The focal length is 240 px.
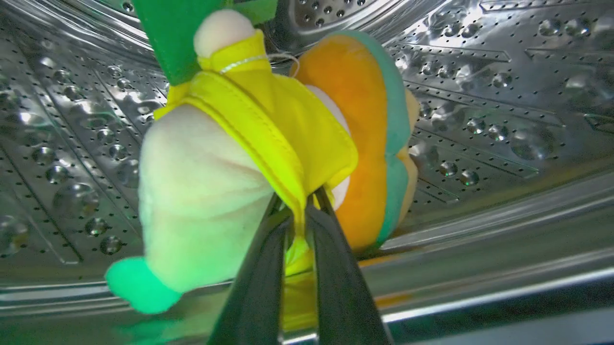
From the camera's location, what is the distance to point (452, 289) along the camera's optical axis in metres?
0.09

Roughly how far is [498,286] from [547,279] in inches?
0.63

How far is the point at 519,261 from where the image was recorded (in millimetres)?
85

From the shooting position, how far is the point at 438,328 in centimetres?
8.3

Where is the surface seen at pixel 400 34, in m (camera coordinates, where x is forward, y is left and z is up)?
(0.265, -0.112, 0.154)

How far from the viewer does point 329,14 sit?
265mm

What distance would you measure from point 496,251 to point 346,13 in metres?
0.28

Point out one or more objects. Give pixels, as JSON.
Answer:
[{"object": "orange hamburger", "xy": [364, 143]}, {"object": "steel drum", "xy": [503, 95]}]

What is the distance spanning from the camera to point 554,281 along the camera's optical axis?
0.248 feet

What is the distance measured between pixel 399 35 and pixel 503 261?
0.860ft

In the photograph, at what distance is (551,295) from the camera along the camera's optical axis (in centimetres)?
7.5

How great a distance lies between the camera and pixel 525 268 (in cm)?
8.2

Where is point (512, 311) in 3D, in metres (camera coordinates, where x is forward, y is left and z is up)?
(0.078, -0.074, -0.051)

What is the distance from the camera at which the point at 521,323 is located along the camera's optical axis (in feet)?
0.25
